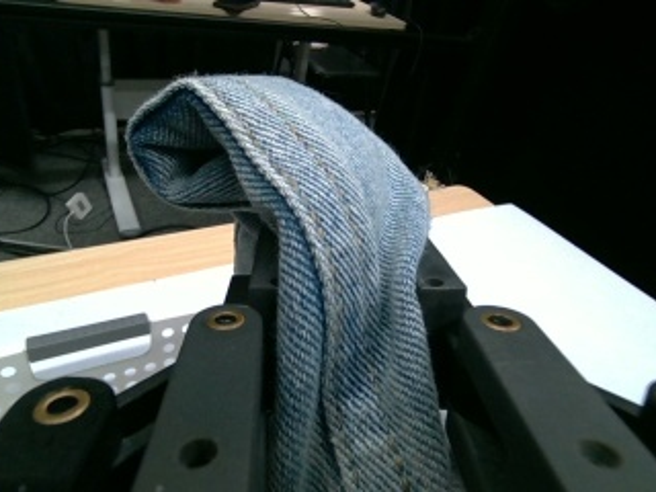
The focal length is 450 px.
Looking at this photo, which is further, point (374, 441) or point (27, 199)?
point (27, 199)

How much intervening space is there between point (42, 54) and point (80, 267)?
1.768m

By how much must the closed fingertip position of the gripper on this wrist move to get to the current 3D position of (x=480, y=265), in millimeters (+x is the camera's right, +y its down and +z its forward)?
(198, 24, 491)

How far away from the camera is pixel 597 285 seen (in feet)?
2.042

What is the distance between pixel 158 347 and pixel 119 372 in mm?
33

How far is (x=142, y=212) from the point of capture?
165.6 centimetres

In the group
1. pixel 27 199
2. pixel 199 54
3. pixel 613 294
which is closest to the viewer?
pixel 613 294

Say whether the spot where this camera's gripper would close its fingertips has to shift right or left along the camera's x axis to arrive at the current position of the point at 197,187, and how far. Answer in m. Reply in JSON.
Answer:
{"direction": "left", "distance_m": 0.037}

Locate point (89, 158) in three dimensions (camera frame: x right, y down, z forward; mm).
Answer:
(-1053, -384, 1903)

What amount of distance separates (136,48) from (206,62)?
317 millimetres

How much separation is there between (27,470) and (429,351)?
63 mm

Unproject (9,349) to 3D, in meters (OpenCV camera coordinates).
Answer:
(-0.206, 0.067, 0.276)

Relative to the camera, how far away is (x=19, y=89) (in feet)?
4.302

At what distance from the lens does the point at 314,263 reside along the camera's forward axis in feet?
0.260

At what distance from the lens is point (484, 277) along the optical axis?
58.2 cm

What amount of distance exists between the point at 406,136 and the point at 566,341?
1223 mm

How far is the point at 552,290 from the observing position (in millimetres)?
591

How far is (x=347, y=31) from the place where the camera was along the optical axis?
130.5 centimetres

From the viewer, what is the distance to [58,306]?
41.5cm

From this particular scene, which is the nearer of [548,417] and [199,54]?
[548,417]

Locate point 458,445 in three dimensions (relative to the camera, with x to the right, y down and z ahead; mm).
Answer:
(23, 35, 79)

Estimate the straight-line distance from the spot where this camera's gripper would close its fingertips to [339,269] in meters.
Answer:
0.032

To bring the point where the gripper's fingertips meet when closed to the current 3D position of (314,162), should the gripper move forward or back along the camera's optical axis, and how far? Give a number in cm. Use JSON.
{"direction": "back", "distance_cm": 2.8}

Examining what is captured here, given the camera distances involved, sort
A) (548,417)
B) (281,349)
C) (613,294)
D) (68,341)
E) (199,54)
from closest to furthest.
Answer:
1. (548,417)
2. (281,349)
3. (68,341)
4. (613,294)
5. (199,54)

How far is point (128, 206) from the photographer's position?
5.328 ft

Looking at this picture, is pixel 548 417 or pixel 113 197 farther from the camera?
pixel 113 197

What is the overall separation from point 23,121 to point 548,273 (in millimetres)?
1542
